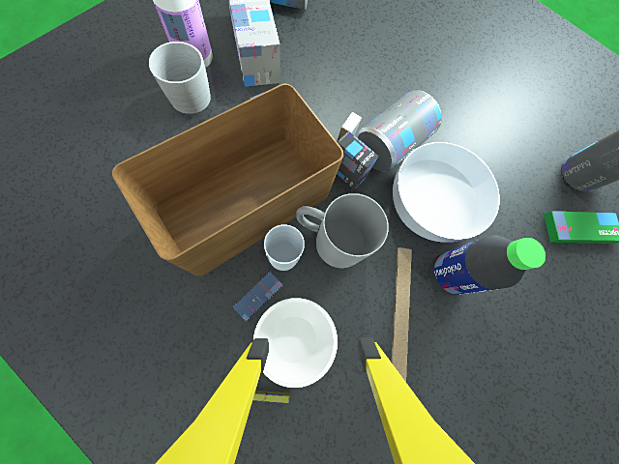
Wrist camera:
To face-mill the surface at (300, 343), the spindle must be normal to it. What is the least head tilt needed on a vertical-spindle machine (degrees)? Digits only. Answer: 0
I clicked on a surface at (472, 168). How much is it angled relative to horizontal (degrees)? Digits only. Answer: 81
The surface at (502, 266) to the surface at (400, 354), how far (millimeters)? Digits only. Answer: 168
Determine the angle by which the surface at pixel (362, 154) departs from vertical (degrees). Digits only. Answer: 89
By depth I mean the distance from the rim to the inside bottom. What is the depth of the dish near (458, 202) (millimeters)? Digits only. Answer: 38
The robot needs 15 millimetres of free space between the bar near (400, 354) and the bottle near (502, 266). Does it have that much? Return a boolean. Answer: true
